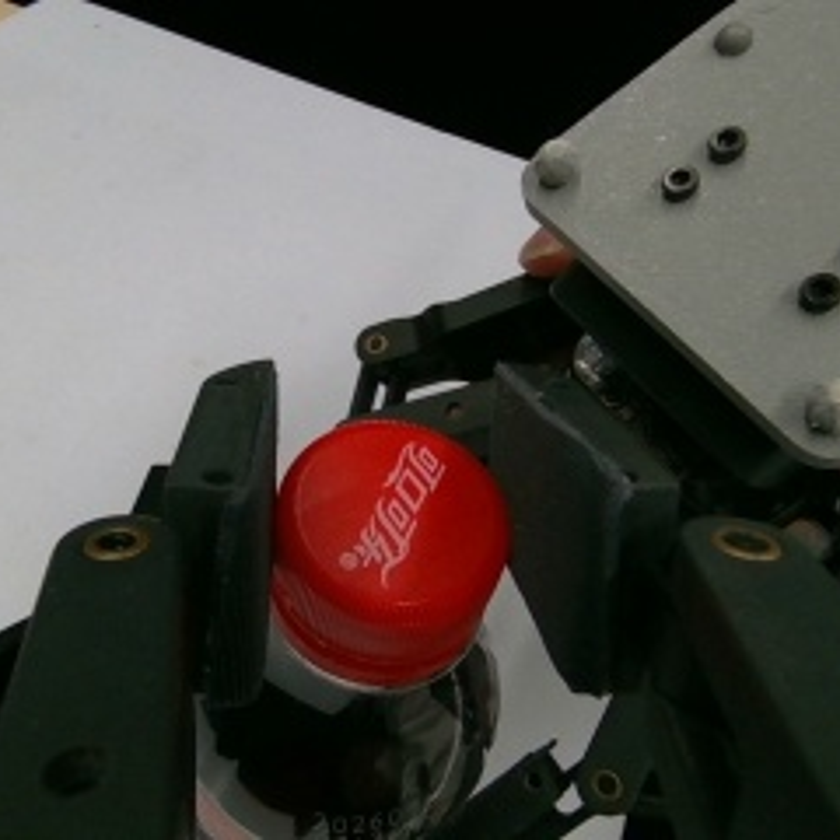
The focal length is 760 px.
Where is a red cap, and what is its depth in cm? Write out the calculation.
Location: (390, 547)
Endpoints: (388, 418), (388, 691)
Apparent size = 691 − 418 = 273 px
Actual size ≈ 3.4 cm
Distance from the camera = focal length × actual size / apparent size = 760 × 3.4 / 273 = 9.5 cm
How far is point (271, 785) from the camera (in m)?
0.115
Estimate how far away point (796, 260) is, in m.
0.102
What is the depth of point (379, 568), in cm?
8.9
